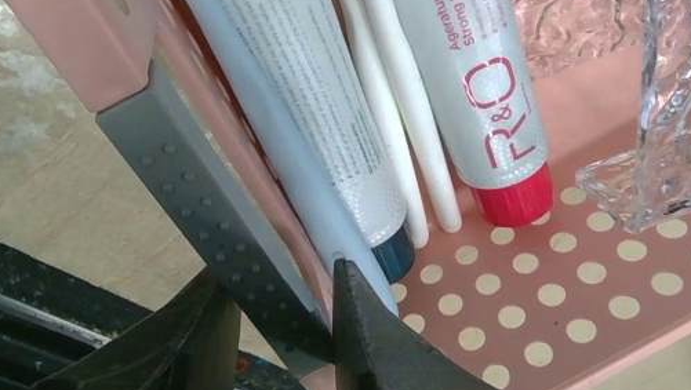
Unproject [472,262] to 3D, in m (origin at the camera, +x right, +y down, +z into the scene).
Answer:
(0.044, 0.024, 0.213)

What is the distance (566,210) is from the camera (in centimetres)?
21.4

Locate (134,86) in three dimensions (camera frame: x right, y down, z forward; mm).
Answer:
(-34, -18, 94)

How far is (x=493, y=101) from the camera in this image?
0.19 m

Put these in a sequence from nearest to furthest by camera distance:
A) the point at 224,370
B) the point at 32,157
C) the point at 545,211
the point at 224,370, the point at 32,157, the point at 545,211

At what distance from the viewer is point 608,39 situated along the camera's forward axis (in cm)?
22.2

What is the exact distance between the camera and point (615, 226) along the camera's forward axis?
204 millimetres

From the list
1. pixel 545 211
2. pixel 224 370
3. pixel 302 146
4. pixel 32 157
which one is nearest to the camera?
pixel 224 370

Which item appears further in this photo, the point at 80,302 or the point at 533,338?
the point at 80,302

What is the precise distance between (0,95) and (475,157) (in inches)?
6.01

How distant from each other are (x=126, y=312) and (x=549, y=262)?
16.2cm

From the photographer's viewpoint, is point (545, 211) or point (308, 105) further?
point (545, 211)

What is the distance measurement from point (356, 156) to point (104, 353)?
114 millimetres

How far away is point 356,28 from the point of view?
173mm

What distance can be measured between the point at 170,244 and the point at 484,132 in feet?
0.40

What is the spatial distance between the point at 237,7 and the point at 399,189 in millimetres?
84

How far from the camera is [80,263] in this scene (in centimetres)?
21.9

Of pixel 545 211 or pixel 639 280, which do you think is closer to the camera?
pixel 639 280

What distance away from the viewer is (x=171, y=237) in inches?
8.77

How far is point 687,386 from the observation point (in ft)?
1.18

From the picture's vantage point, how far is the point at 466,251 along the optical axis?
217mm

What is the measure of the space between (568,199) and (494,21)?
0.08m

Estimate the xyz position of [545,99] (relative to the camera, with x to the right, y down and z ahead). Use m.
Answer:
(0.075, -0.036, 0.226)
